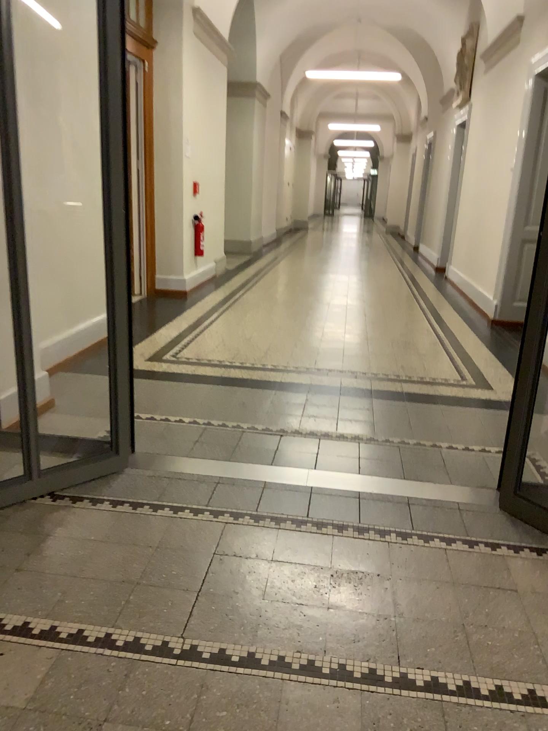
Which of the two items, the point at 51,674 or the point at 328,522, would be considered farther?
the point at 328,522

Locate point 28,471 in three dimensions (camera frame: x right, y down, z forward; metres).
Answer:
(-0.99, 0.46, 2.45)

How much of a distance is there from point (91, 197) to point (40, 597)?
313cm

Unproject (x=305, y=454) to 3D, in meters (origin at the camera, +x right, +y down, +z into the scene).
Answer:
(0.16, 0.47, 2.93)

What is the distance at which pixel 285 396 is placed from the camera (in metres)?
3.75

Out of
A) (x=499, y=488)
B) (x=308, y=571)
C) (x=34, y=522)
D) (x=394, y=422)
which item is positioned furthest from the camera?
(x=394, y=422)

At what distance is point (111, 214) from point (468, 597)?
6.15 ft

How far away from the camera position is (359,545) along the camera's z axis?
2.18 meters

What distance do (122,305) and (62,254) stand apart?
5.77ft

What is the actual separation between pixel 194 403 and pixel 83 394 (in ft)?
2.10

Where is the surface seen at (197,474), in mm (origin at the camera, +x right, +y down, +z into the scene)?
(-334, 513, 2664)

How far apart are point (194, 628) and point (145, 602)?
188 mm

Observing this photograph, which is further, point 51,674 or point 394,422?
point 394,422

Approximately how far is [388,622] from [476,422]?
187cm

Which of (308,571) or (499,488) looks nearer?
(308,571)

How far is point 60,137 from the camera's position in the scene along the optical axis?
151 inches

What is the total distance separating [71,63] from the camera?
12.9 ft

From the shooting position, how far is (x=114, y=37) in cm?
393

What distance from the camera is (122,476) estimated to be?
259 cm

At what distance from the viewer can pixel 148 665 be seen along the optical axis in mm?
1589

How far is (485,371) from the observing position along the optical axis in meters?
4.49

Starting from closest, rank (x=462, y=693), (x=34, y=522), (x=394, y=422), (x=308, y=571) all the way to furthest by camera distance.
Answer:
(x=462, y=693)
(x=308, y=571)
(x=34, y=522)
(x=394, y=422)

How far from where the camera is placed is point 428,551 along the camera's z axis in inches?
85.0
